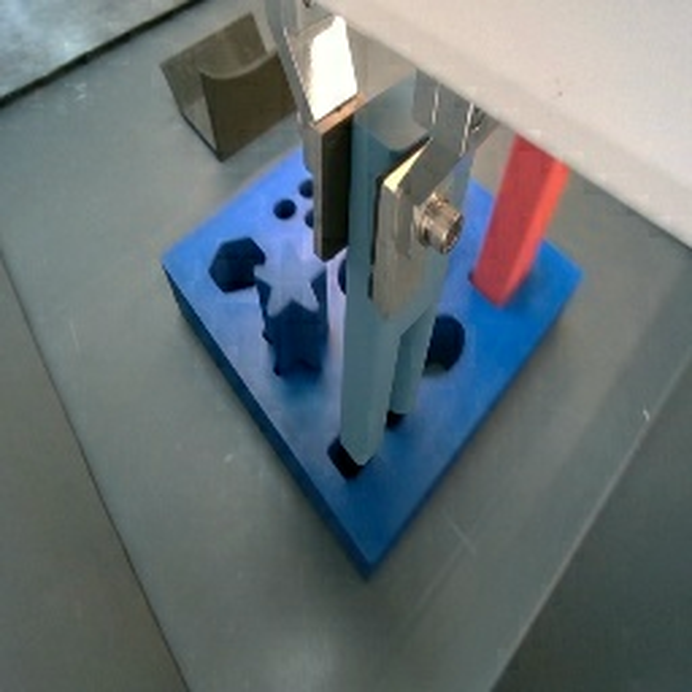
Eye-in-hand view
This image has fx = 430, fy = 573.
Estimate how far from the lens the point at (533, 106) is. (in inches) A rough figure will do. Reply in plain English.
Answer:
The estimated depth of the point at (533, 106) from the camera is 3 inches.
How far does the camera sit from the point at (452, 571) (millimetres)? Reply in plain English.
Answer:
Looking through the camera, the point at (452, 571) is about 276 millimetres away.
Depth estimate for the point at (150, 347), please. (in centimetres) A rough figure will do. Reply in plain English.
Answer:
Relative to the camera, the point at (150, 347) sits at a depth of 35 centimetres.
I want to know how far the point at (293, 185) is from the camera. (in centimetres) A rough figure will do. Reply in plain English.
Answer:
The point at (293, 185) lies at roughly 35 centimetres from the camera.
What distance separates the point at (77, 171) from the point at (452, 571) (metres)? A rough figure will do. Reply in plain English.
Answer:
The 3D distance between the point at (77, 171) and the point at (452, 571) comes to 0.45 metres.
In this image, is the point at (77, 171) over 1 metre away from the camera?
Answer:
no
